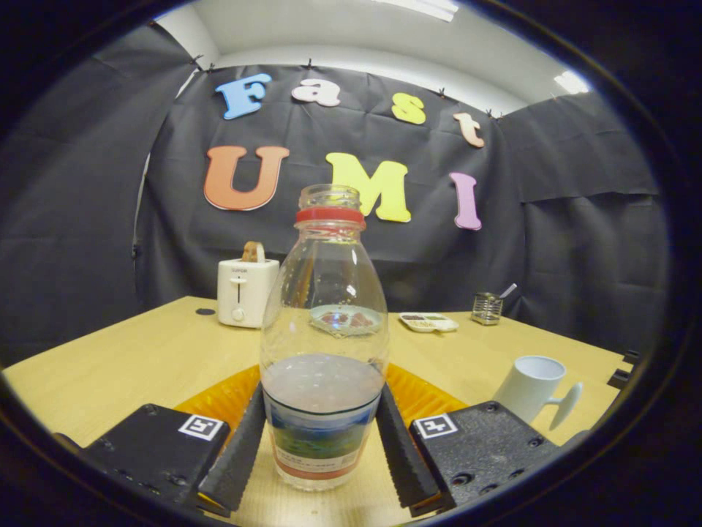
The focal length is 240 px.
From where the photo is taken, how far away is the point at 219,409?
76 mm

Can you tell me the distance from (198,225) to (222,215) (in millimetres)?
97

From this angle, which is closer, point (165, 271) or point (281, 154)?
point (165, 271)

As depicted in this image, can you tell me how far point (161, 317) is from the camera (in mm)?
432

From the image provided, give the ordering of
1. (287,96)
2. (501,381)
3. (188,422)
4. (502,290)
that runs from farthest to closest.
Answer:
(502,290)
(287,96)
(501,381)
(188,422)

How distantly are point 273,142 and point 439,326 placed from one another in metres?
0.930

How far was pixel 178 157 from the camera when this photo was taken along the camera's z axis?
0.658 meters

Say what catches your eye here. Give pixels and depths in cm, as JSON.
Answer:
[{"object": "upright bottle", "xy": [323, 344], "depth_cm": 8.8}]

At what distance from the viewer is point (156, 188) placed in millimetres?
631

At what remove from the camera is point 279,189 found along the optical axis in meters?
0.789

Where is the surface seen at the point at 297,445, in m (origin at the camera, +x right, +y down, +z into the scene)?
(-0.022, 0.099, 0.080)

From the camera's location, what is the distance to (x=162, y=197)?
2.108ft

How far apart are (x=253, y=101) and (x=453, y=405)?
1.235 metres

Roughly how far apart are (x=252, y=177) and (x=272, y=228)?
239 millimetres

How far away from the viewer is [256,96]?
0.768m

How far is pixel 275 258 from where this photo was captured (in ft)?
2.535

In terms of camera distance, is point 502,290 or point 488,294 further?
point 502,290

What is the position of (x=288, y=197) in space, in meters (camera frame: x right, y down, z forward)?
(-0.214, -0.270, 0.796)
